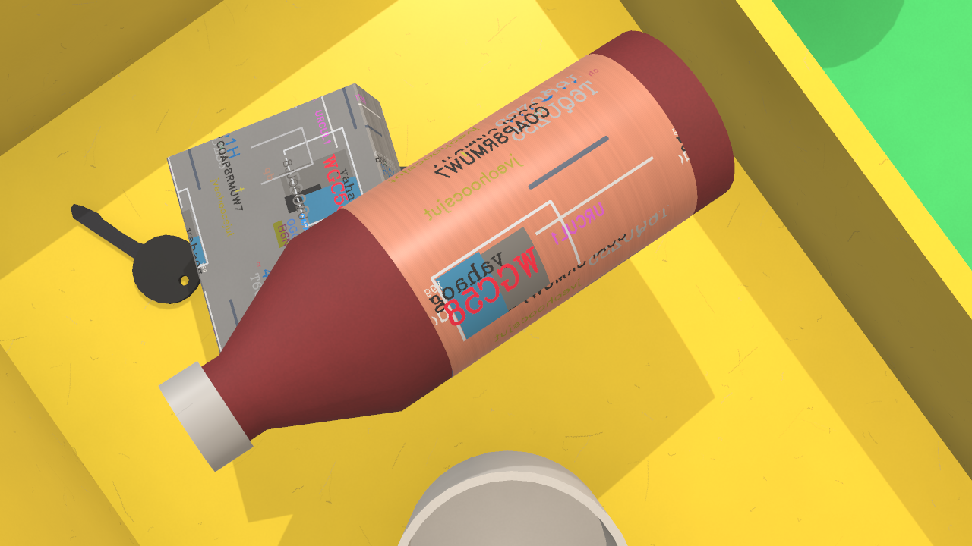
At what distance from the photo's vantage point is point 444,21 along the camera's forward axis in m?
0.508

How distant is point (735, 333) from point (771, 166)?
7.2 cm

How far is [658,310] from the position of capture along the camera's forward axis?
0.501 m

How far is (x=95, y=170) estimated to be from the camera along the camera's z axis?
50.5 cm

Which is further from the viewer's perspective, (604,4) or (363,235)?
(604,4)

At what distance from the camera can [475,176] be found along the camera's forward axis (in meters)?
0.363

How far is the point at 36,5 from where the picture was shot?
0.410m

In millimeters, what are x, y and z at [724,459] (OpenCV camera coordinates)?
(94, 74, 498)

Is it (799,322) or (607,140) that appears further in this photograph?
(799,322)

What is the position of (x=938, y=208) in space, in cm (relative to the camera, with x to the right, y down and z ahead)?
(18.3, -2.6, 50.7)

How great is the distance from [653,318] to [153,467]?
20.7 centimetres

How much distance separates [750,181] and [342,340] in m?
0.220

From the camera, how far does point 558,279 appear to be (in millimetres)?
370

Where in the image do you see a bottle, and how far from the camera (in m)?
(465,248), 0.356 m

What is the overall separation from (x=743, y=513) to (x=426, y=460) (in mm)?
127

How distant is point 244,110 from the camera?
50.6 centimetres

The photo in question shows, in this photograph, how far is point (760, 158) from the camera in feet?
1.555
